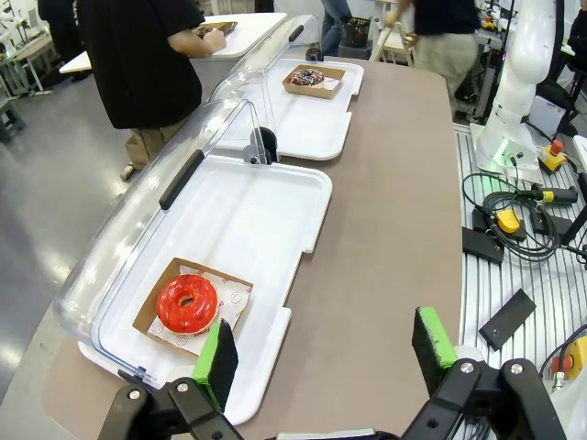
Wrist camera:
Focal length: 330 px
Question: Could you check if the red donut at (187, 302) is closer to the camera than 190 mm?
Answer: no

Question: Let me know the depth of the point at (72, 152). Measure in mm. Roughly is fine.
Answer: 2294

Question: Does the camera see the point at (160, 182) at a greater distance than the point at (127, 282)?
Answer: no

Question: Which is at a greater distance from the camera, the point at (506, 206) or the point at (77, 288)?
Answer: point at (506, 206)

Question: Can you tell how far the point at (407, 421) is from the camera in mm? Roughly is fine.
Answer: 363

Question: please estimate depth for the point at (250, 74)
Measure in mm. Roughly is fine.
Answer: 574

